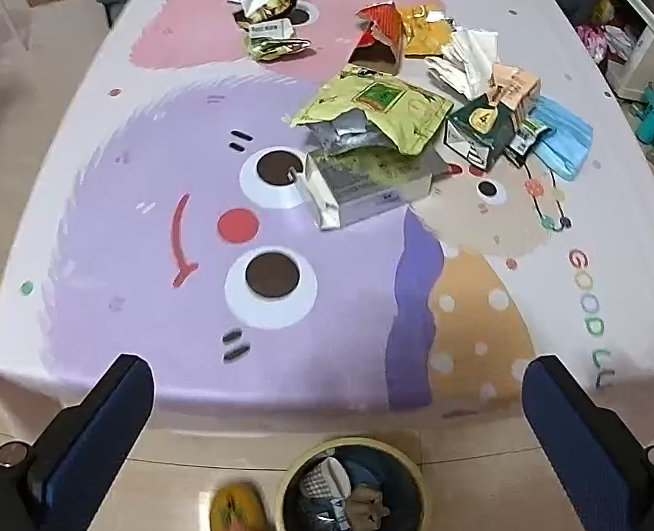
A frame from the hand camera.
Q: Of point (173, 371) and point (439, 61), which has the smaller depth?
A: point (173, 371)
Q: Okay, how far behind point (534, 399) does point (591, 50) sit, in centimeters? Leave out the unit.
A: 121.5
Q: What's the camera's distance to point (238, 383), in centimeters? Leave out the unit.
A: 29.7
